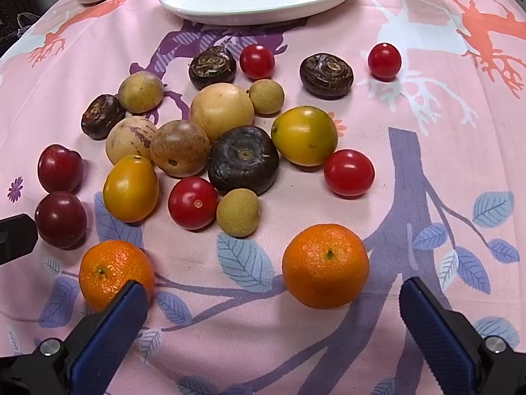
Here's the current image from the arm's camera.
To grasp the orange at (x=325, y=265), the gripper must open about 4.4 centimeters.
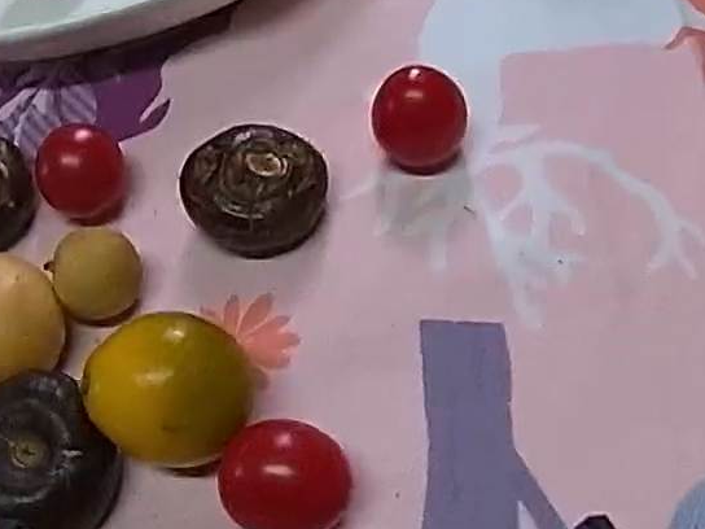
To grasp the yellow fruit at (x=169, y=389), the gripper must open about 3.9 centimeters.
